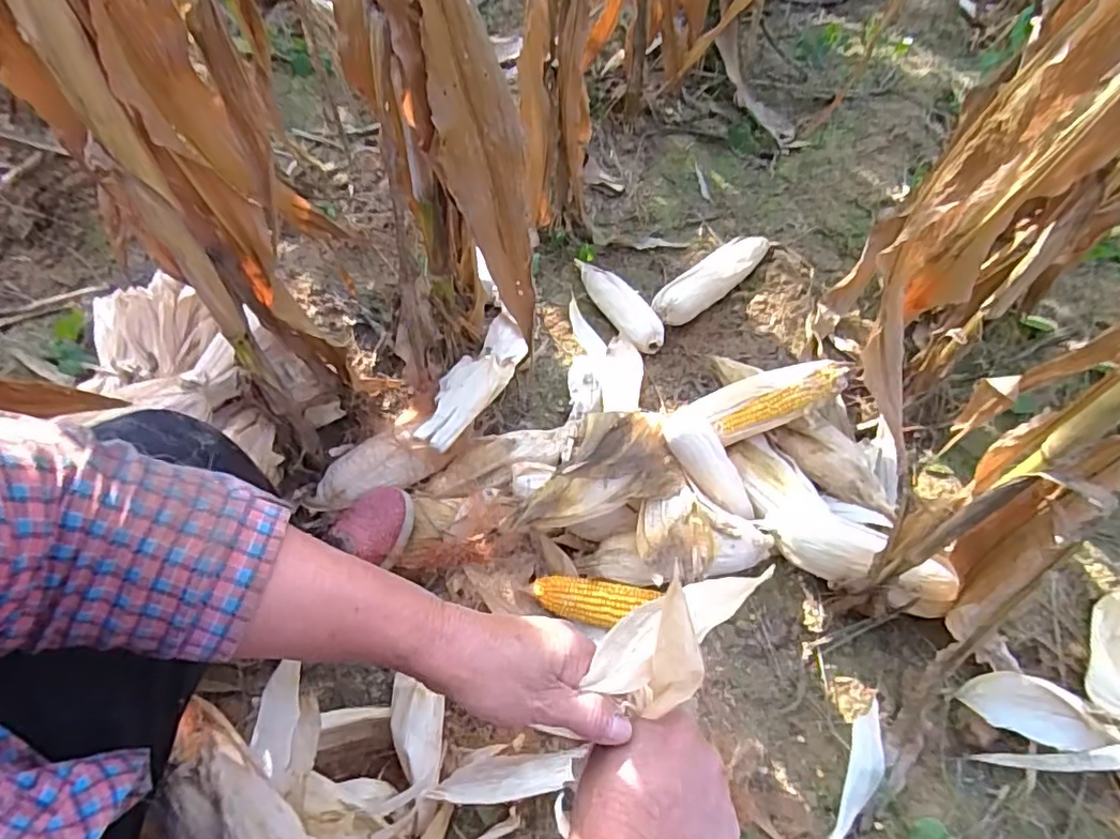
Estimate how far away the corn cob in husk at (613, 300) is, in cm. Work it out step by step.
Edge pixels: (575, 258), (656, 352)
Actual size: about 20.0 cm
Size in the image = sqrt((656 - 575)^2 + (352 - 258)^2) = 124 px
Focal length: about 610 px
Depth = focal length * actual size / size in the image = 610 * 20.0 / 124 = 98.4 cm
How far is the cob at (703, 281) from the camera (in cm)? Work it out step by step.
Edge pixels: (659, 317), (767, 239)
Actual size: about 21.5 cm
Size in the image = sqrt((767 - 659)^2 + (317 - 239)^2) = 133 px
Depth = focal length * actual size / size in the image = 610 * 21.5 / 133 = 98.6 cm
